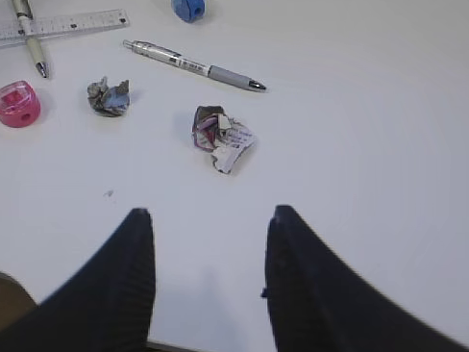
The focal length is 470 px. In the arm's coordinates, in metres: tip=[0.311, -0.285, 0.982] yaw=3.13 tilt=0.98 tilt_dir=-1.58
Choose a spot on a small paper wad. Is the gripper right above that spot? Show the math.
Small paper wad: at (220, 135)
Going straight down, the gripper lands at: (203, 338)
Error right in the image ≈ 0.015 m
Error up in the image ≈ 0.151 m
Image right, in the arm's axes = (cos(yaw), sin(yaw)) = (cos(3.13), sin(3.13)) = (-1.000, 0.012)
Image up, in the arm's axes = (-sin(yaw), cos(yaw)) = (-0.012, -1.000)
Move = error right × image right + error up × image up = 0.015 × (-1.000, 0.012) + 0.151 × (-0.012, -1.000) = (-0.017, -0.151) m
Goal = tip + move = (0.311, -0.285) + (-0.017, -0.151) = (0.294, -0.436) m
Length of the move = √((-0.017)² + (-0.151)²) = 0.152 m
Lined up (within 0.02 m)? 0.152 ≥ 0.02, so no
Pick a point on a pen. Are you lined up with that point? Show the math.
Pen: at (145, 48)
Going straight down, the gripper lands at: (203, 338)
Error right in the image ≈ -0.054 m
Error up in the image ≈ 0.260 m
Image right, in the arm's axes = (cos(yaw), sin(yaw)) = (cos(3.13), sin(3.13)) = (-1.000, 0.012)
Image up, in the arm's axes = (-sin(yaw), cos(yaw)) = (-0.012, -1.000)
Move = error right × image right + error up × image up = -0.054 × (-1.000, 0.012) + 0.260 × (-0.012, -1.000) = (0.051, -0.261) m
Goal = tip + move = (0.311, -0.285) + (0.051, -0.261) = (0.362, -0.546) m
Length of the move = √(0.051² + (-0.261)²) = 0.266 m
Lined up (within 0.02 m)? 0.266 ≥ 0.02, so no
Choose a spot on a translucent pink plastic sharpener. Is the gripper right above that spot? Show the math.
Translucent pink plastic sharpener: at (14, 103)
Going straight down, the gripper lands at: (203, 338)
Error right in the image ≈ -0.161 m
Error up in the image ≈ 0.188 m
Image right, in the arm's axes = (cos(yaw), sin(yaw)) = (cos(3.13), sin(3.13)) = (-1.000, 0.012)
Image up, in the arm's axes = (-sin(yaw), cos(yaw)) = (-0.012, -1.000)
Move = error right × image right + error up × image up = -0.161 × (-1.000, 0.012) + 0.188 × (-0.012, -1.000) = (0.159, -0.190) m
Goal = tip + move = (0.311, -0.285) + (0.159, -0.190) = (0.470, -0.475) m
Length of the move = √(0.159² + (-0.190)²) = 0.248 m
Lined up (within 0.02 m)? 0.248 ≥ 0.02, so no
